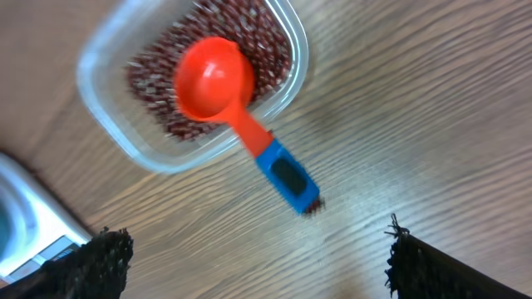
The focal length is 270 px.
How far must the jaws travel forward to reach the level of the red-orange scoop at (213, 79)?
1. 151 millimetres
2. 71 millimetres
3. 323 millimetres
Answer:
1
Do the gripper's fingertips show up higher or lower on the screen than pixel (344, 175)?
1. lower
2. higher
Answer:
1
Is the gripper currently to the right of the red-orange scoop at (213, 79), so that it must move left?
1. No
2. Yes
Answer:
2
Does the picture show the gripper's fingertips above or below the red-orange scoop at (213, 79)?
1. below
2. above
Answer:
1
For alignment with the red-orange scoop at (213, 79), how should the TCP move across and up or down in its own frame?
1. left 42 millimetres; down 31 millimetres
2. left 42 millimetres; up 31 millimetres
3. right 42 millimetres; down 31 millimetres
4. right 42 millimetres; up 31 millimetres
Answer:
2
